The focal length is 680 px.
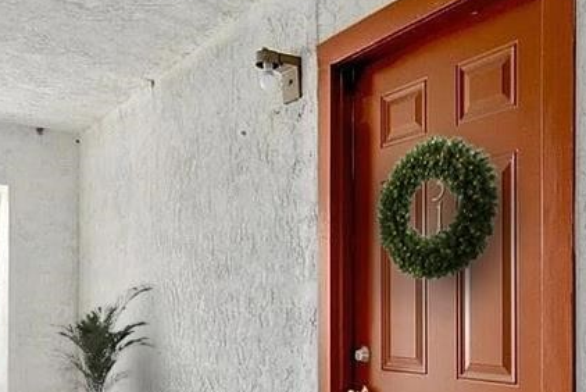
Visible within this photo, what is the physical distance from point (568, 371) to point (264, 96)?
1825 millimetres

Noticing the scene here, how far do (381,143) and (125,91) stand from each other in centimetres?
239

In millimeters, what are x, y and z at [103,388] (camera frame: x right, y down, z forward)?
(-1166, 1216, 4324)

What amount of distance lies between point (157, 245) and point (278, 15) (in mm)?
1561

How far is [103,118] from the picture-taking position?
4.92 meters

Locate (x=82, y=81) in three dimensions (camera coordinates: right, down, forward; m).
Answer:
(-1.15, -0.61, 4.19)

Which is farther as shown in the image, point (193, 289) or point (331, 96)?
point (193, 289)

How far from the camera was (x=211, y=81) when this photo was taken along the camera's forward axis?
11.3ft

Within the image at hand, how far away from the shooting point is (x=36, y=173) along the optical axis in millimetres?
5191

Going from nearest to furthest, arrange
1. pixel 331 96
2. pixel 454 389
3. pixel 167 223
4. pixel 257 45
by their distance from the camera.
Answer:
1. pixel 454 389
2. pixel 331 96
3. pixel 257 45
4. pixel 167 223

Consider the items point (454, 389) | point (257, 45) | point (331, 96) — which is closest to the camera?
point (454, 389)

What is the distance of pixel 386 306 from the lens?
2271 mm

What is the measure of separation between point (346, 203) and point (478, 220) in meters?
0.67

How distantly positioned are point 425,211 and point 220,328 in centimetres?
140

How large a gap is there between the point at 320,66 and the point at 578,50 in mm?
1132

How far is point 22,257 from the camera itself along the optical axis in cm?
504

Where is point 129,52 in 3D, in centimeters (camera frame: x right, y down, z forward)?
(-79, -69, 370)

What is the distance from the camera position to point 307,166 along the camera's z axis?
8.54 feet

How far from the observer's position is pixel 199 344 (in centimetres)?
335

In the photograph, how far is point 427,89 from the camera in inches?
87.2

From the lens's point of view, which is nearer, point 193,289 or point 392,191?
point 392,191

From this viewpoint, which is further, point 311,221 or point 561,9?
point 311,221

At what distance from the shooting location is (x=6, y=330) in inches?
193
